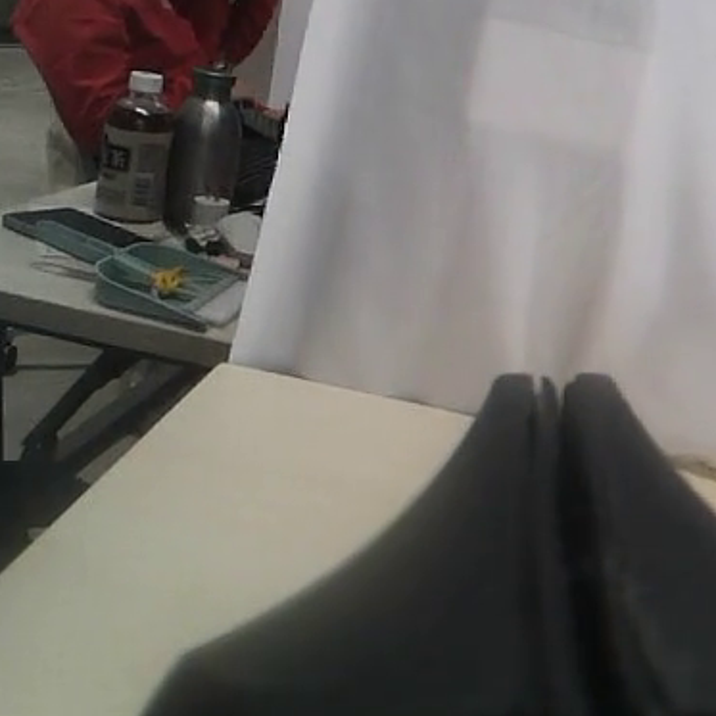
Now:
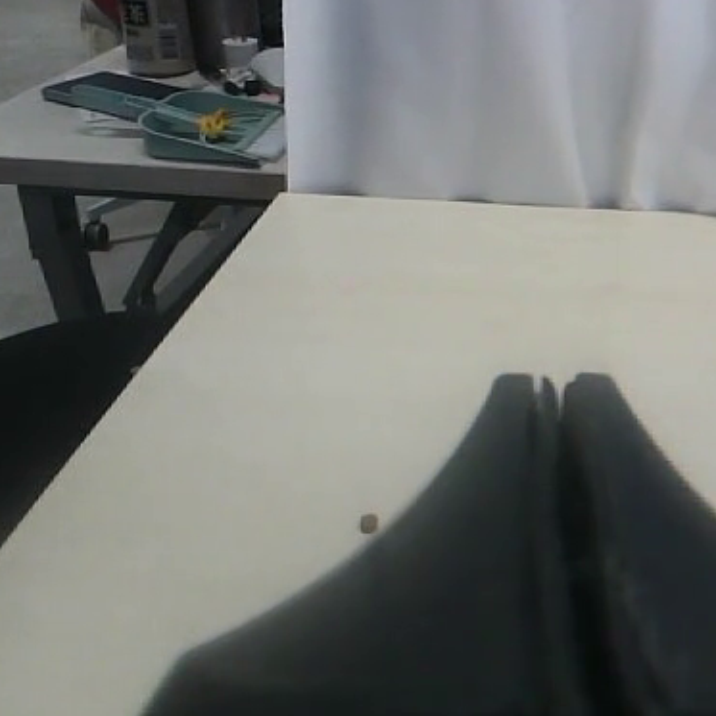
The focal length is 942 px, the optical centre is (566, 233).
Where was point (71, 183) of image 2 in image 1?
[9, 316]
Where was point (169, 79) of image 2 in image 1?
[133, 225]
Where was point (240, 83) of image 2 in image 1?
[203, 241]
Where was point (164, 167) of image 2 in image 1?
[108, 316]
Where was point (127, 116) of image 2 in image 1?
[84, 258]
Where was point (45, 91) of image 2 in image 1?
[6, 217]
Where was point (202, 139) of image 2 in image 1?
[154, 293]
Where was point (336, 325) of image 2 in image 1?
[254, 516]
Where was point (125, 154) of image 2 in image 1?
[72, 296]
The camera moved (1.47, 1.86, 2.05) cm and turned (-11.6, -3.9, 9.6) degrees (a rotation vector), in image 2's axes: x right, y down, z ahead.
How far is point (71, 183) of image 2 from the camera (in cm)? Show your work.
Same point in image 1: (9, 316)
Lens distortion: too large to triangulate
Depth by eye ≈ 76.0 cm
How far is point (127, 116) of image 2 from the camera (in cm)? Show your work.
Same point in image 1: (84, 258)
Lens distortion: small
Without the rotation = (84, 258) rotated by (11.6, 3.9, -9.6) degrees = (154, 142)
Disparity in x = 154 − 127 = 27 px
Pixels from centre = 154 − 566 = -412 px
Depth = (focal length × move right − pixels from centre × move ahead) / disparity = (942 × 1.47 − (-412) × 2.05) / 27 = (1384.74 − (-844.6)) / 27 = 2229.34 / 27 = 82.6 cm
